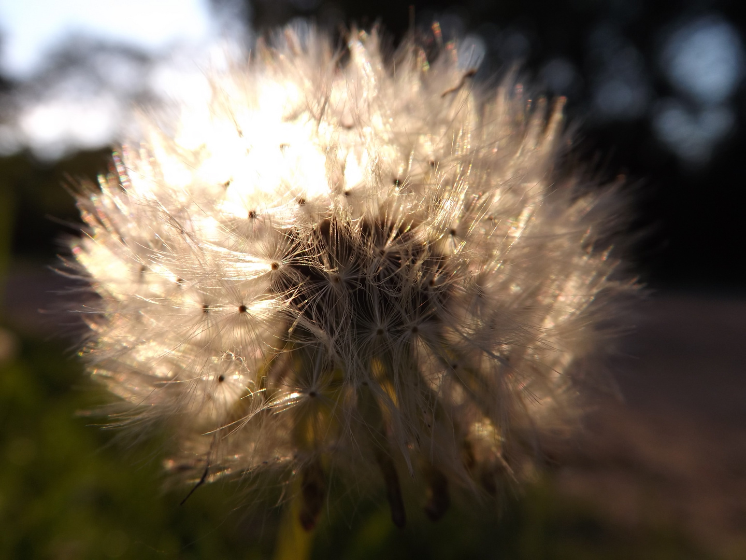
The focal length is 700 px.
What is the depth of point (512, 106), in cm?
6.8
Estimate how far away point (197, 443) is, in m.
0.06
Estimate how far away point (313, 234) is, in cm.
5.5
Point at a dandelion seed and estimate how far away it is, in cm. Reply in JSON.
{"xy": [349, 276], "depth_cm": 5.4}
